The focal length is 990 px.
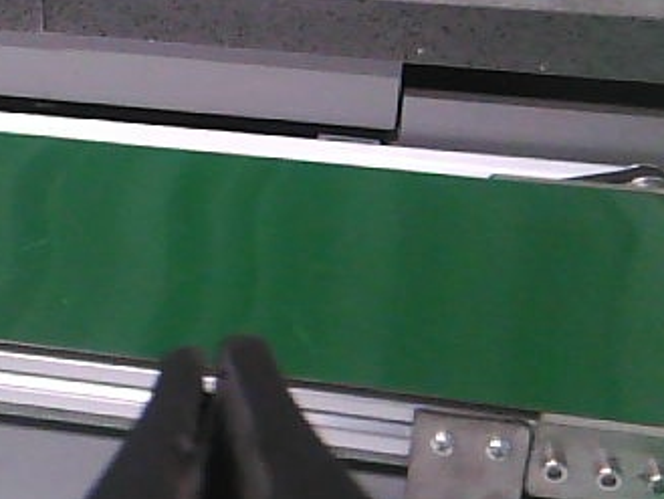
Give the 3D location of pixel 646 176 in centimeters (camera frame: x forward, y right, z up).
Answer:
(45.3, 13.5, 3.3)

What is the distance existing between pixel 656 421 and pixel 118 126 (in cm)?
40.6

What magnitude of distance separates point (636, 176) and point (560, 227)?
0.066m

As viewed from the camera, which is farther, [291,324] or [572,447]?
[291,324]

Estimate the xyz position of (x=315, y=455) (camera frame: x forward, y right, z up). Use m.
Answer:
(0.089, -0.002, -0.018)

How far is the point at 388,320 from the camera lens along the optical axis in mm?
343

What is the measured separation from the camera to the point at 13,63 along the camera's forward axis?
61.2cm

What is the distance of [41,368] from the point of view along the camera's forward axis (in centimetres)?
31.2

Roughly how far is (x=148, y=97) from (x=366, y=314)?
1.075 feet

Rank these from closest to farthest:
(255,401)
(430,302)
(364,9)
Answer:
(255,401) → (430,302) → (364,9)

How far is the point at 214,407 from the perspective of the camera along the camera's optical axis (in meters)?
0.098

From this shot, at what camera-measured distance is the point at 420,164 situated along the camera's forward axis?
0.605 meters

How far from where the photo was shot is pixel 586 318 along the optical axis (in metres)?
0.355

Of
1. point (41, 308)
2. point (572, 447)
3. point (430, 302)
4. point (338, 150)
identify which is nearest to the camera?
point (572, 447)

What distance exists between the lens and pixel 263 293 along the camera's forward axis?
1.145ft

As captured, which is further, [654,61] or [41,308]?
[654,61]

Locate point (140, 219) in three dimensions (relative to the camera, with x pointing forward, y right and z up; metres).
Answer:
(0.385, -0.075, 0.011)

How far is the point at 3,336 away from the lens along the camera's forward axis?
314 millimetres

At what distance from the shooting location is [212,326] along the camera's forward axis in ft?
1.084

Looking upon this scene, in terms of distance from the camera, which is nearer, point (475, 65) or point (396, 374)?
point (396, 374)

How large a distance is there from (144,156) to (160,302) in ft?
0.363

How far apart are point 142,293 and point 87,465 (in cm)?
7.5

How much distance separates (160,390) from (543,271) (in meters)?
0.294
